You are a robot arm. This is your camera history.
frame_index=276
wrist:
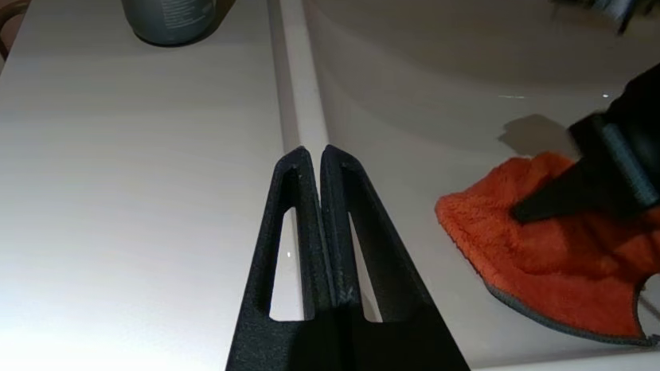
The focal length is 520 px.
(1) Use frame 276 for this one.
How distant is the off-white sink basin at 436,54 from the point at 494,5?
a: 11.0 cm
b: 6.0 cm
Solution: b
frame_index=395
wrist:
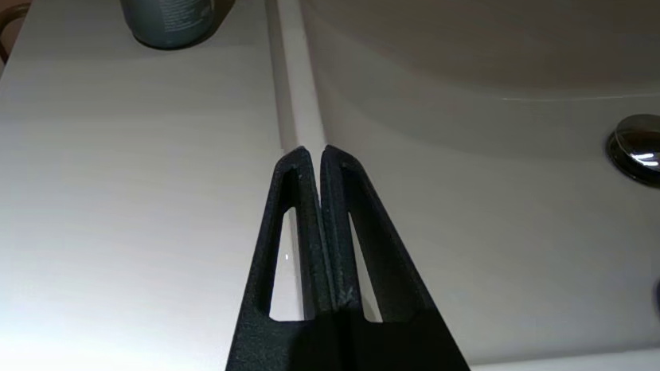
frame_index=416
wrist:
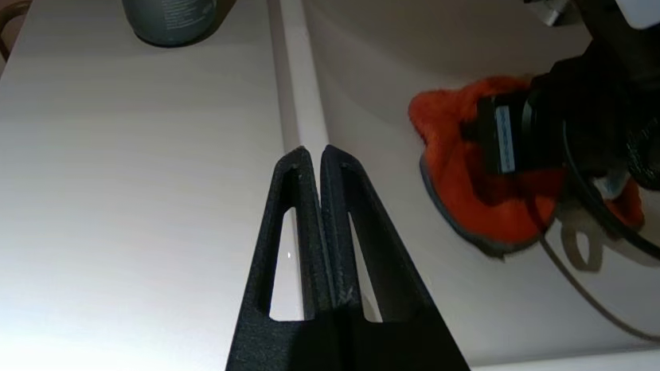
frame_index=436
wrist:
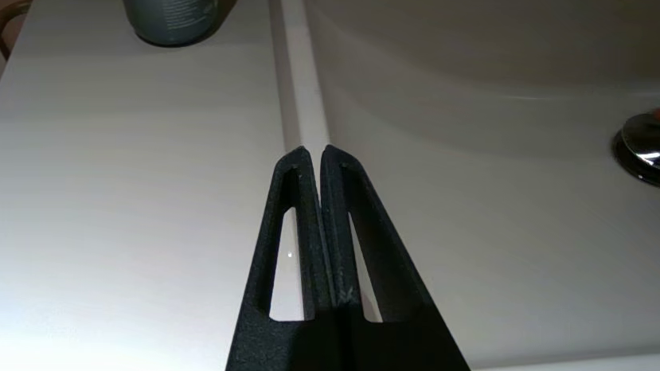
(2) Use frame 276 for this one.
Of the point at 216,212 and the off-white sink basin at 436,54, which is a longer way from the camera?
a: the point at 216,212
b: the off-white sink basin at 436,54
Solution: b
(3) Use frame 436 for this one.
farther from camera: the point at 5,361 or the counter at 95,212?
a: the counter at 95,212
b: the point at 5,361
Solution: a
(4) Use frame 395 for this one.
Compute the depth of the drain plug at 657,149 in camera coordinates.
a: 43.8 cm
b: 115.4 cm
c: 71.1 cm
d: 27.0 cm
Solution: a
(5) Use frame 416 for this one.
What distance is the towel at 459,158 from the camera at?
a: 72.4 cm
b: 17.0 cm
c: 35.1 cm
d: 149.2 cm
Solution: c
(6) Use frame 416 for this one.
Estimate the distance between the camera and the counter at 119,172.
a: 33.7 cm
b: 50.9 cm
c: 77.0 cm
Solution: a
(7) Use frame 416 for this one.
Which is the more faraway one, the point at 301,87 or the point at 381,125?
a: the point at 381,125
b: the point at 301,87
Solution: a
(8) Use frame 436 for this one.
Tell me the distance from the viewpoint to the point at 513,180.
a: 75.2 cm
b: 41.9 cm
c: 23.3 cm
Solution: b
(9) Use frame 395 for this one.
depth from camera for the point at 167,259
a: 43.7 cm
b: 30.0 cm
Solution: b
